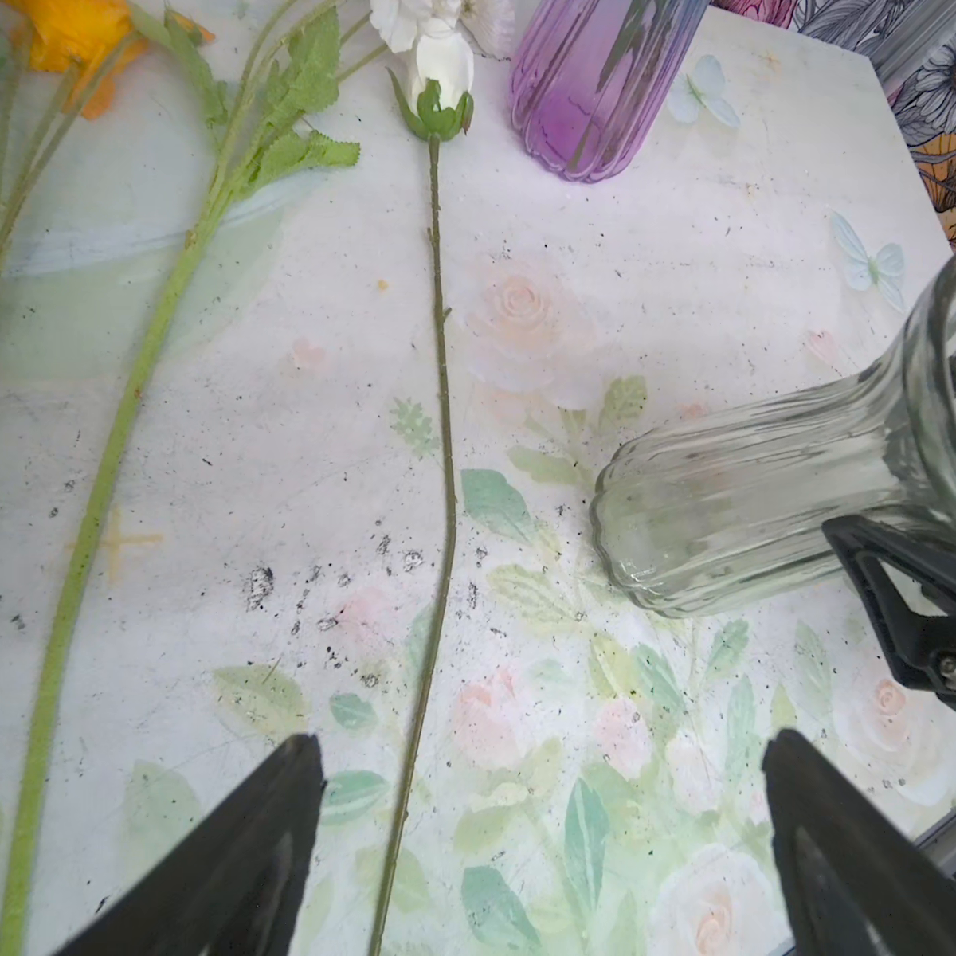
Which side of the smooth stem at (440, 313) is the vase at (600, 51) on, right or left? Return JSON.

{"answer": "right"}

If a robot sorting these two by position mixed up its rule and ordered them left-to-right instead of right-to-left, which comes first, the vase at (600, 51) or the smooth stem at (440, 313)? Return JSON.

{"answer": "the smooth stem"}

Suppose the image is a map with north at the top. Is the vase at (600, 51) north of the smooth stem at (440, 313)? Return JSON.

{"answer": "yes"}

